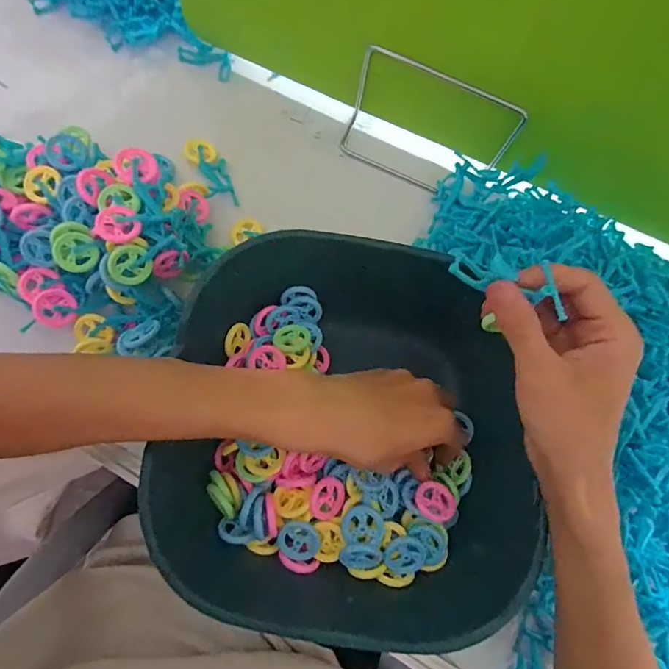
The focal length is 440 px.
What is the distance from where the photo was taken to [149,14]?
0.440 meters

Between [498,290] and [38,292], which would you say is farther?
[38,292]

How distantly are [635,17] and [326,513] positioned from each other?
50.1cm

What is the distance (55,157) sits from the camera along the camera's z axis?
0.351 metres

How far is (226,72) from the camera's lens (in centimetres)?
45.5

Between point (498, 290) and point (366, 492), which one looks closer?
point (498, 290)

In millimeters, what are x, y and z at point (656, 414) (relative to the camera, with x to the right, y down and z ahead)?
(258, 64, 353)

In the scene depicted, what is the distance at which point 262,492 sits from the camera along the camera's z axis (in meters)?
0.316

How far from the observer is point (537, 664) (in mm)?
334

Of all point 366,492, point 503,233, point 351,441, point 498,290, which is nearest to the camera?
point 498,290

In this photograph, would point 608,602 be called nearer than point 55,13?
Yes

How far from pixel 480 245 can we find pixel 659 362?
170 millimetres

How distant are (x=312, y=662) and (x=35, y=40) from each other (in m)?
0.639

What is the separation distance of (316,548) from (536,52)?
49.2 centimetres

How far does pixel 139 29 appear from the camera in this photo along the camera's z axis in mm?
442

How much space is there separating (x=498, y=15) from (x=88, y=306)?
46.2 cm

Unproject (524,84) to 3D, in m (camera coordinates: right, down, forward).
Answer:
(0.194, -0.253, 0.449)

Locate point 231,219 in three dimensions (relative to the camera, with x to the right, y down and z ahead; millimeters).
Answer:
(-96, -107, 411)

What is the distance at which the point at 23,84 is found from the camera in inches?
17.42

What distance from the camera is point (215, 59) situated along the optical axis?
0.456 metres

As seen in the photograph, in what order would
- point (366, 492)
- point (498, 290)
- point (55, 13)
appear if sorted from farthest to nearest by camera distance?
point (55, 13), point (366, 492), point (498, 290)

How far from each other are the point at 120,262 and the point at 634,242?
0.458 meters

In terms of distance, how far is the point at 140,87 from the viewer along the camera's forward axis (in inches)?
17.36
